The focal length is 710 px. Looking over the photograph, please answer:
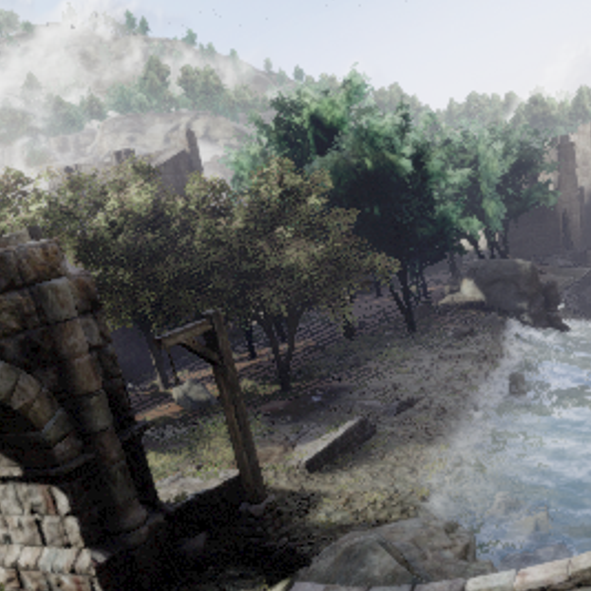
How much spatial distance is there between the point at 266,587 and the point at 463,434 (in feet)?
36.3

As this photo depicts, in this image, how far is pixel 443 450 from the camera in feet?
65.1

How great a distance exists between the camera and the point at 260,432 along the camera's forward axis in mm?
20978

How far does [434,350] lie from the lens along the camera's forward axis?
32.6 metres

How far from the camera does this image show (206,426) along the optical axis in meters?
21.4

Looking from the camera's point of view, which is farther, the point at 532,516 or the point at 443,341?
the point at 443,341

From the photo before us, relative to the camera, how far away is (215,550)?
44.1 feet

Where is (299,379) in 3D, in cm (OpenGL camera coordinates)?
(19, -351, -2834)

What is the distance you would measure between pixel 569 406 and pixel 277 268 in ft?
37.0

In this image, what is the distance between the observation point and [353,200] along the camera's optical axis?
3479 cm

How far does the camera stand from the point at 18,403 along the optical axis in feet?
35.4

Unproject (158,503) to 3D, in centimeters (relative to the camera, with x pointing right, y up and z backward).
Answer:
(-261, -399, -1305)

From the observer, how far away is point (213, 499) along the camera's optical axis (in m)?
14.8

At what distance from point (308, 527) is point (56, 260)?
293 inches

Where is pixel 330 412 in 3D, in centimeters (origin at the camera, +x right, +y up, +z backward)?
(119, -402, -2338)

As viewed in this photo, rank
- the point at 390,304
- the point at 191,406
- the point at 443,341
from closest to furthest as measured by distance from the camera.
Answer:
the point at 191,406, the point at 443,341, the point at 390,304

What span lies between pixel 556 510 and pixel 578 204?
61.3m

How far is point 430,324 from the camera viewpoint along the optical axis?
40390 mm

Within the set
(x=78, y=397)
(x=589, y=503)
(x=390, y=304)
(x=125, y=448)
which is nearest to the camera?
(x=78, y=397)

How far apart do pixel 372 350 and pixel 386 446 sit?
1379cm

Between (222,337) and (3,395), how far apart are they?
143 inches

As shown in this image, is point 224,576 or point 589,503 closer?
point 224,576

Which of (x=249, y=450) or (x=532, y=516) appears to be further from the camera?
(x=532, y=516)
